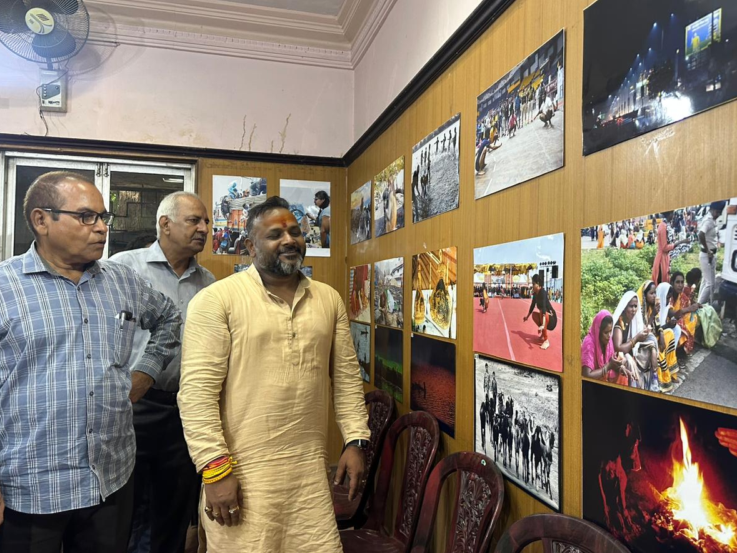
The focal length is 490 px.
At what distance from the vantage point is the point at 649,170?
101cm

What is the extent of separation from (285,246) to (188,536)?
7.29ft

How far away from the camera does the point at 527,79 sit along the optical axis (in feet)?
4.72

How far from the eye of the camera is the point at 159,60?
341cm

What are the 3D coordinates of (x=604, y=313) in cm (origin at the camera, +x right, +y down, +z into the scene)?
(54, 8, 112)

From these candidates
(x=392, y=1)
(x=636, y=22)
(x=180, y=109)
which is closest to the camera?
(x=636, y=22)

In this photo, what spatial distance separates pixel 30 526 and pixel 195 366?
2.02 ft

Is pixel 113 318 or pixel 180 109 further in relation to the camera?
pixel 180 109

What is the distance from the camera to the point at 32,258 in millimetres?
1500

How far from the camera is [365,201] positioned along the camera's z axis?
10.3 feet

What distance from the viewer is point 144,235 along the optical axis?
3407 millimetres

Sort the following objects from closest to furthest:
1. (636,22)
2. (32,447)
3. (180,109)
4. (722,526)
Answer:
(722,526) < (636,22) < (32,447) < (180,109)

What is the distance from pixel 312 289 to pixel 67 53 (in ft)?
8.68

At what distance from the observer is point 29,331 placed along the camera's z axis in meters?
1.42

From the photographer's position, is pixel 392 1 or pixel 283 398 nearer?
pixel 283 398

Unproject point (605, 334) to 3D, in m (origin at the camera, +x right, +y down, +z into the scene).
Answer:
(0.54, 0.13, 1.11)

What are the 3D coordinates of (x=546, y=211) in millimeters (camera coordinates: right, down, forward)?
(485, -179, 1343)

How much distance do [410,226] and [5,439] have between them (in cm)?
171

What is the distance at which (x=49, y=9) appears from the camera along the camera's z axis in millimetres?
2955

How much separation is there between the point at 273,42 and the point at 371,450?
2.91 m

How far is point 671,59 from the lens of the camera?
3.11ft

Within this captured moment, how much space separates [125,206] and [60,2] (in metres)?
1.26

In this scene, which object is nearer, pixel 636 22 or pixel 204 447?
pixel 636 22
